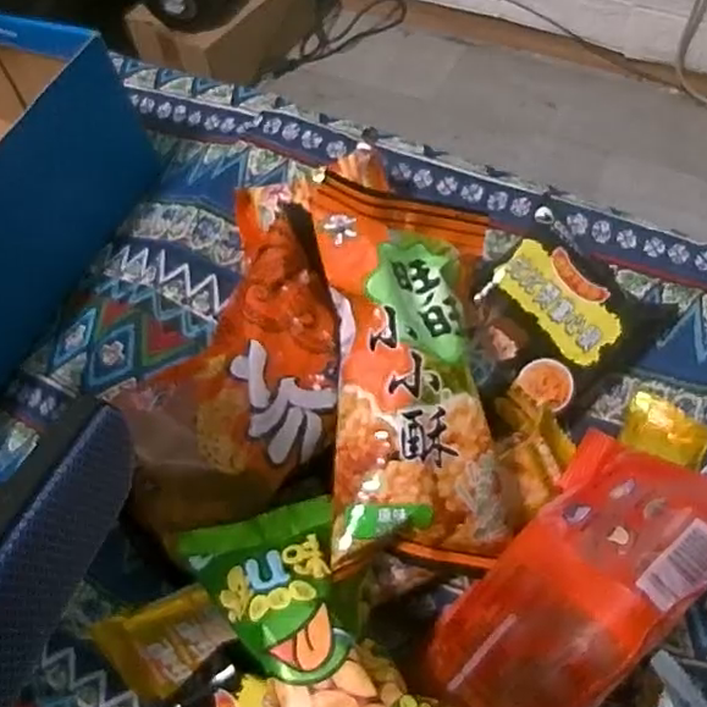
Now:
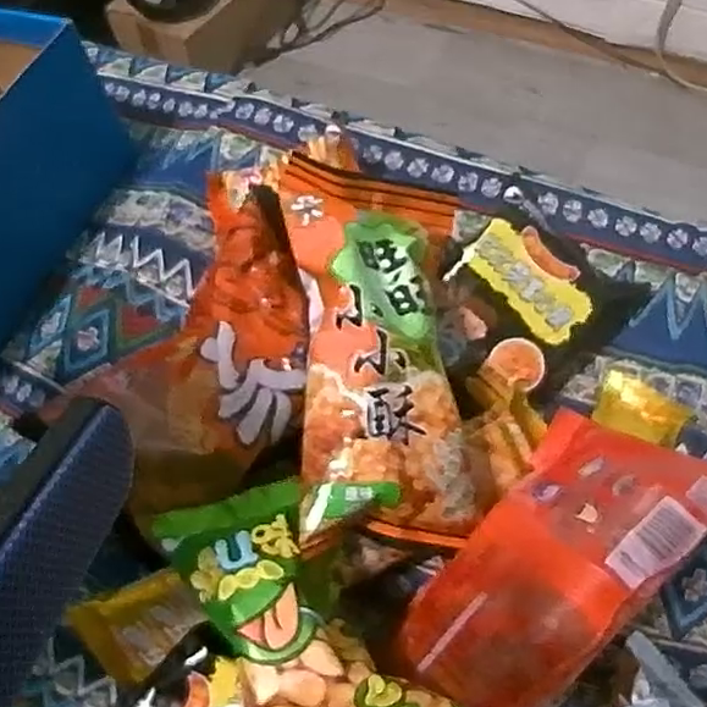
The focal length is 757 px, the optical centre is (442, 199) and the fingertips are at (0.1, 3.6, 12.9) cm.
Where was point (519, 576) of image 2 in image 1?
[549, 598]
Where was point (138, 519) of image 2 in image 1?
[163, 536]
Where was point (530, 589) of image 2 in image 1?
[561, 610]
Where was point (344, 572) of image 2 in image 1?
[373, 591]
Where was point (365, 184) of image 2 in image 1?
[397, 204]
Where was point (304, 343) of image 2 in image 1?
[335, 363]
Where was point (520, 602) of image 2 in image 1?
[551, 624]
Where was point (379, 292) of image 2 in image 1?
[413, 313]
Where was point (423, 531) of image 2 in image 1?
[453, 552]
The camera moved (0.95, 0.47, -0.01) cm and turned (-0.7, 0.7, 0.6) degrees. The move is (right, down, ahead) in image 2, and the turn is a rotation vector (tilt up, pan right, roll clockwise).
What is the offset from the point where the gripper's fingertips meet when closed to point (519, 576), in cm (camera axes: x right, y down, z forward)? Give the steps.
In image 1: (549, 598)
Lens distortion: too large to triangulate
Estimated depth ≈ 24.0 cm
Right of the camera ≈ 2.7 cm
Down from the camera ≈ 13.2 cm
Offset = (right, down, depth) − fingertips = (2.7, 13.2, 24.0) − (0.1, 3.6, 12.9) = (2.6, 9.6, 11.1) cm
Is that point where the fingertips would close? no
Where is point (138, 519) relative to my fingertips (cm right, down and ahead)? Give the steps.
In image 1: (163, 536)
Lens distortion: too large to triangulate
Estimated depth ≈ 27.6 cm
Right of the camera ≈ -12.6 cm
Down from the camera ≈ 13.3 cm
Offset = (right, down, depth) − fingertips = (-12.6, 13.3, 27.6) − (0.1, 3.6, 12.9) = (-12.7, 9.7, 14.7) cm
Is that point where the fingertips would close? no
